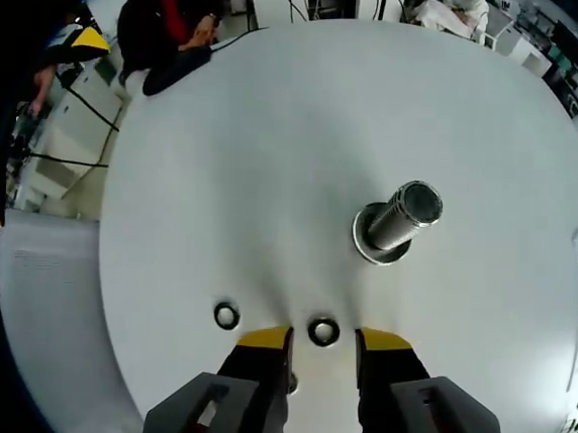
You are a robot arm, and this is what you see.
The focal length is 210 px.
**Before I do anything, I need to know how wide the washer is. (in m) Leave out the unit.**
0.019

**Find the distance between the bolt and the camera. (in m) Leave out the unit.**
0.080

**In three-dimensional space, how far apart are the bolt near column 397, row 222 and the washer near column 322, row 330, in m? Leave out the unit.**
0.084

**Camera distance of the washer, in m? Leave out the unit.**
0.126

